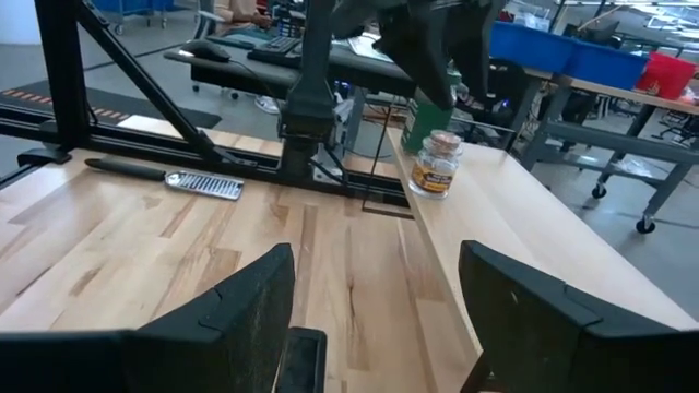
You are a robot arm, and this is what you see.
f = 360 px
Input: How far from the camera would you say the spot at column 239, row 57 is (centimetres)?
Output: It's 99.8 cm away.
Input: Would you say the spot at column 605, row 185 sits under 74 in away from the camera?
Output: no
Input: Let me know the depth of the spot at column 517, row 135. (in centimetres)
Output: 257.6 cm.
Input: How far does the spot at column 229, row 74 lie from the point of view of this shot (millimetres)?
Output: It's roughly 926 mm from the lens.
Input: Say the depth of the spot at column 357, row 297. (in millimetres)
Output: Depth: 421 mm.
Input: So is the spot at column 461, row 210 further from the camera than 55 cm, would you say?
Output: no
